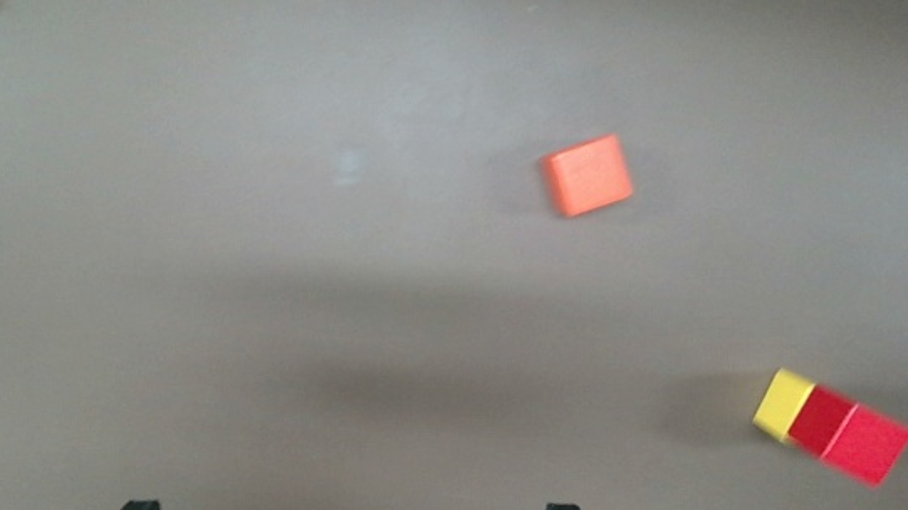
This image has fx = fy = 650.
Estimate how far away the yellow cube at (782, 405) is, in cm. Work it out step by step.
Physical size: about 5.5 cm
Opposite edges: (769, 433), (798, 374)
Size in the image = sqrt((798 - 769)^2 + (433 - 374)^2) = 66 px
Depth = focal length * physical size / size in the image = 650 * 5.5 / 66 = 54.2 cm
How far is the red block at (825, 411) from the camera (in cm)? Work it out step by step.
Physical size: about 4.8 cm
Opposite edges: (805, 447), (837, 392)
Size in the image = sqrt((837 - 805)^2 + (447 - 392)^2) = 64 px
Depth = focal length * physical size / size in the image = 650 * 4.8 / 64 = 48.8 cm
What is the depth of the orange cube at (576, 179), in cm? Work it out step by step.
Physical size: about 5.9 cm
Opposite edges: (550, 188), (625, 163)
Size in the image = sqrt((625 - 550)^2 + (188 - 163)^2) = 79 px
Depth = focal length * physical size / size in the image = 650 * 5.9 / 79 = 48.5 cm
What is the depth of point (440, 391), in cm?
57.1
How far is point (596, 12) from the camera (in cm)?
52.0
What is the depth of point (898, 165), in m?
0.53
